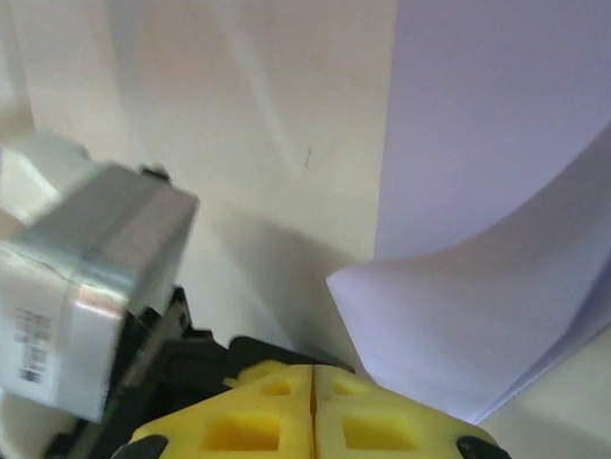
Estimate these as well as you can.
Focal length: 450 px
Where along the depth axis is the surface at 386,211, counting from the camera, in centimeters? 12.9 cm
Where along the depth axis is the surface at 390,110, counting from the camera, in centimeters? 12.0 cm
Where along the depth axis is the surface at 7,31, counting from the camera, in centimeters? 55.6 cm
